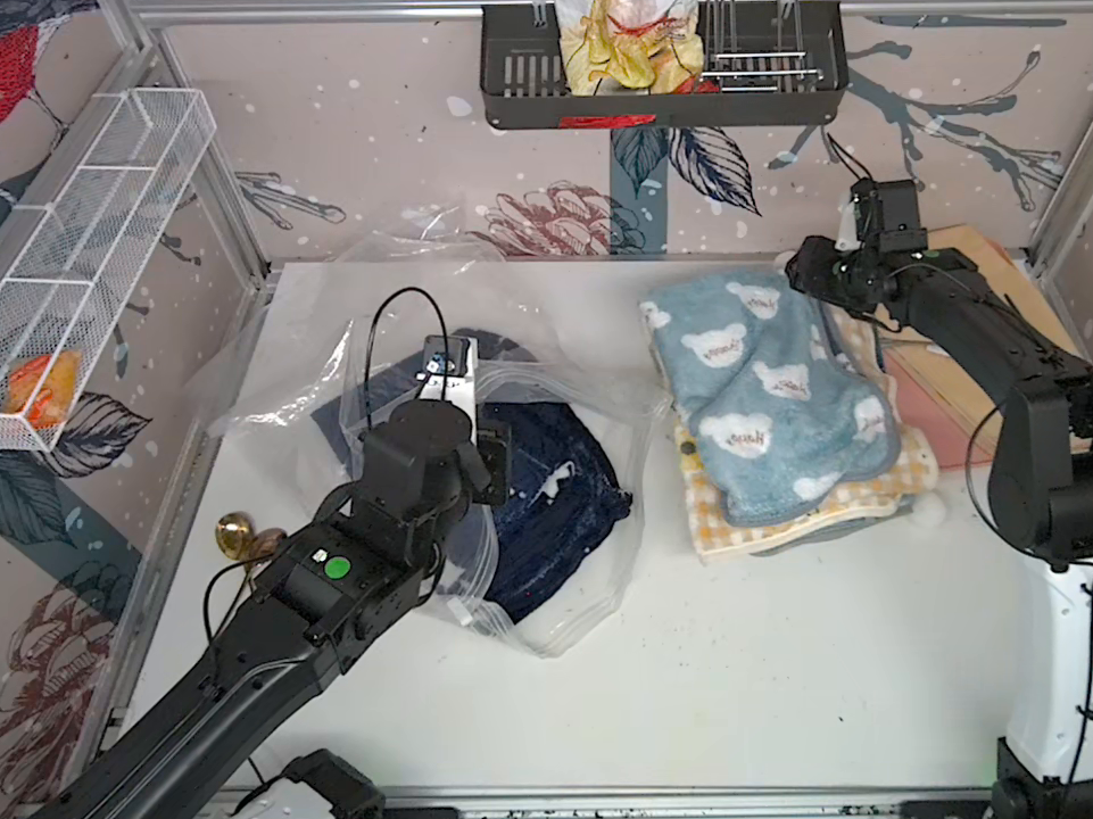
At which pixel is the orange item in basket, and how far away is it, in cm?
(46, 387), 68.0 cm
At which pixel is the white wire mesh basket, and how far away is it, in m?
(15, 365), 0.714 m
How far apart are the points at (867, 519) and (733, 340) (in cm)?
24.1
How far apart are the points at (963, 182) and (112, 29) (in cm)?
112.6
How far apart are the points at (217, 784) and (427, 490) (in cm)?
20.0
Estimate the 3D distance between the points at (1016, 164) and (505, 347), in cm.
77.8
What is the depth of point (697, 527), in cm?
85.7
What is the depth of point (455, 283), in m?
1.211
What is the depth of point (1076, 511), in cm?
58.8
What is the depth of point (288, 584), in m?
0.520
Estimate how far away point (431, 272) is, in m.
1.221
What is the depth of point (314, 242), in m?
1.254
